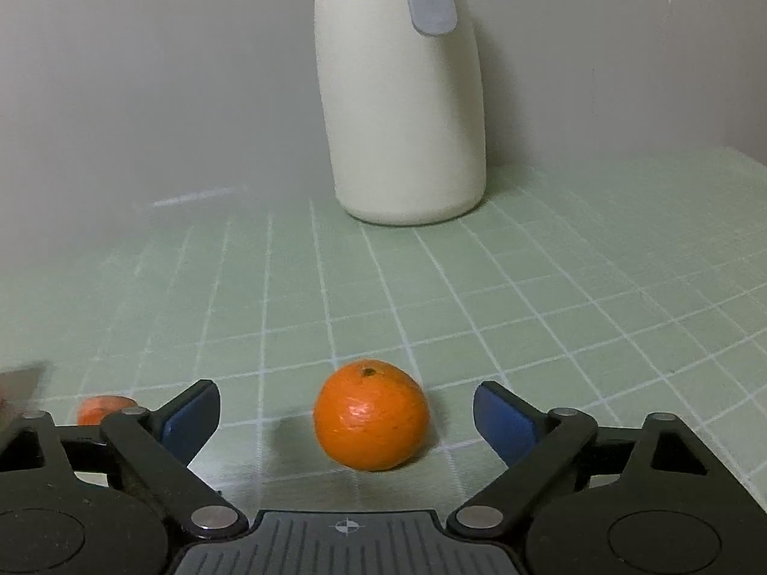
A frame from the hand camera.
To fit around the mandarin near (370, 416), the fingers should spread 1.7 in.
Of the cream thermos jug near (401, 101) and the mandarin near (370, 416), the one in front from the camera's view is the mandarin.
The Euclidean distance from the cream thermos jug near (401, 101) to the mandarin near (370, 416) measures 8.8 in.
